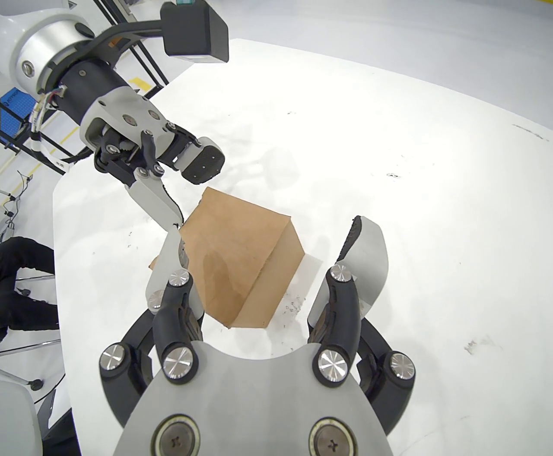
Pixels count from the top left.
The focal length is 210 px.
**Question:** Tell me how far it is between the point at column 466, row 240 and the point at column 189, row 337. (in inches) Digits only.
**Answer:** 8.5

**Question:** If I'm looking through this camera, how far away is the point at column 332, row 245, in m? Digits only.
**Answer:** 0.202

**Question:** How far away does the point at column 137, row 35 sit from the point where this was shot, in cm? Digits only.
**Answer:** 16.1

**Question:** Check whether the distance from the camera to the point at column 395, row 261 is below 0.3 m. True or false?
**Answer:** True

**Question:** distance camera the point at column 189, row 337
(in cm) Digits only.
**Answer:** 7.0

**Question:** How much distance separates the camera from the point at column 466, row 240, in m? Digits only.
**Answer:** 0.164

